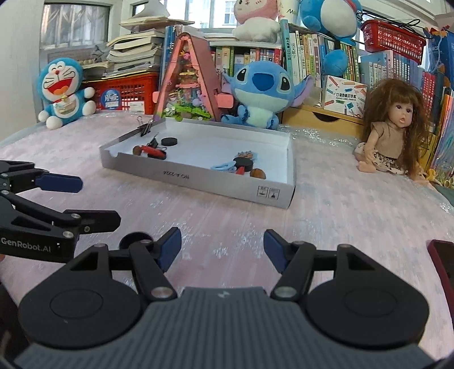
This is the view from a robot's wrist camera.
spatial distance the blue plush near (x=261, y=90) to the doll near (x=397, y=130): 34 cm
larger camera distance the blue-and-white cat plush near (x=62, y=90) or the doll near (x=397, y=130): the blue-and-white cat plush
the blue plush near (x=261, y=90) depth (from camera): 42 cm
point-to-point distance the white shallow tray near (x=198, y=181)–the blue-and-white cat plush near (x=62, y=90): 63 cm
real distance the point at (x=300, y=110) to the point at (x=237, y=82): 19 cm
